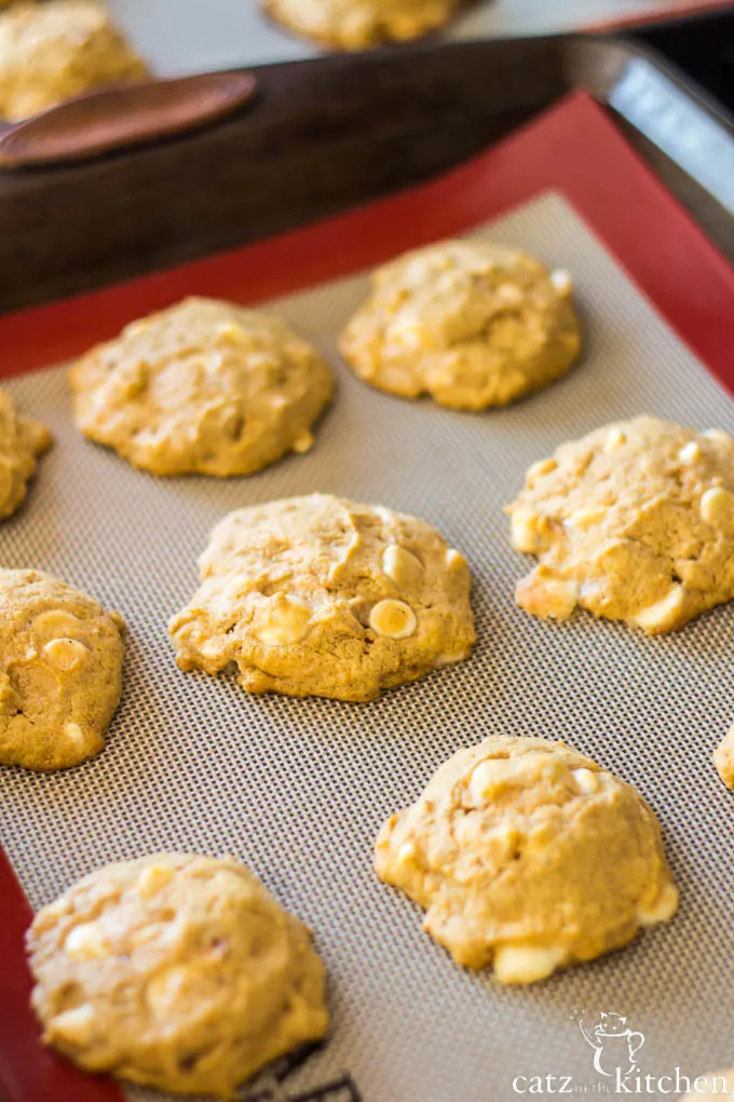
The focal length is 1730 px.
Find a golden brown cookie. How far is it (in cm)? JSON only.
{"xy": [326, 600], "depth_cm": 38.5}
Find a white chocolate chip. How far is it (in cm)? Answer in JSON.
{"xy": [526, 962], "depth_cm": 33.4}
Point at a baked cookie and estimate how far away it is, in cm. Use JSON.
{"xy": [527, 859], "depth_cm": 33.9}
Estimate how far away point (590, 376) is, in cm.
45.0
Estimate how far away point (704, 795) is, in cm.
36.3
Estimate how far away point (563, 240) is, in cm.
47.3
